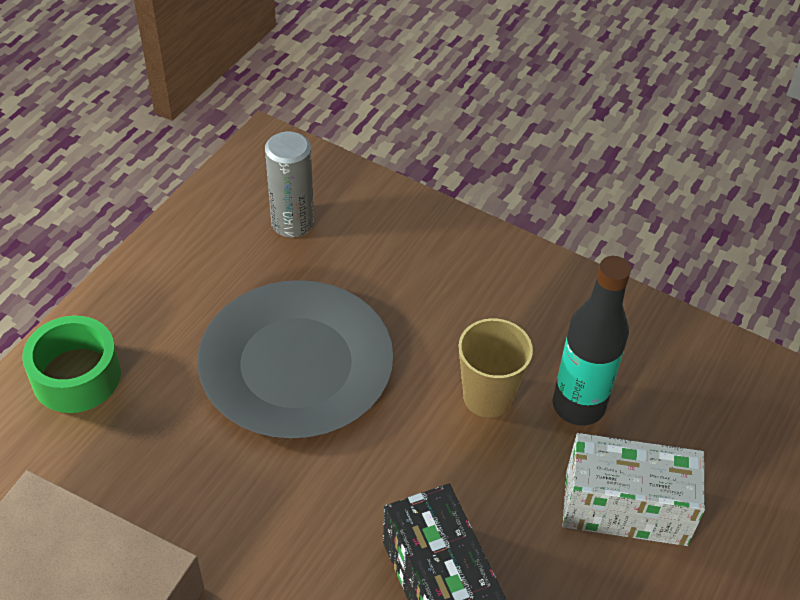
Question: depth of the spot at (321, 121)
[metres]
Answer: 2.93

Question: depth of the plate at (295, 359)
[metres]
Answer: 1.31

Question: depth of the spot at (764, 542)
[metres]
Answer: 1.19

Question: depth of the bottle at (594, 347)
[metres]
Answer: 1.16

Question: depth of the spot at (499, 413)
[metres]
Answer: 1.27

